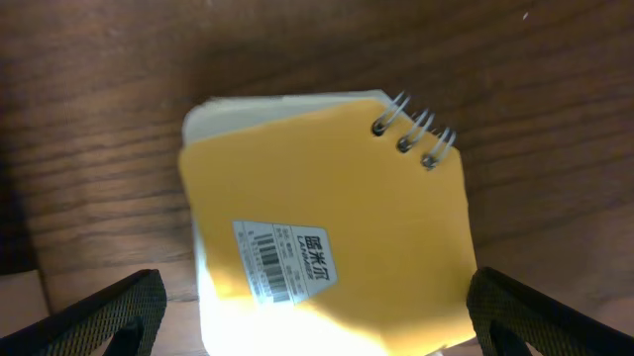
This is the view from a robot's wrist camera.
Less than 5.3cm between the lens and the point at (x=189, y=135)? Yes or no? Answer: no
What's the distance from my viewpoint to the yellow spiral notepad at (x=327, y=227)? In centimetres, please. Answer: 9.2cm
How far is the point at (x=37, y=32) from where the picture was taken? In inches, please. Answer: 4.3in
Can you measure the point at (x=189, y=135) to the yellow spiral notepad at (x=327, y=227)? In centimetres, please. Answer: 5.3cm
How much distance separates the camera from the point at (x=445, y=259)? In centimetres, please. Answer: 9.3cm
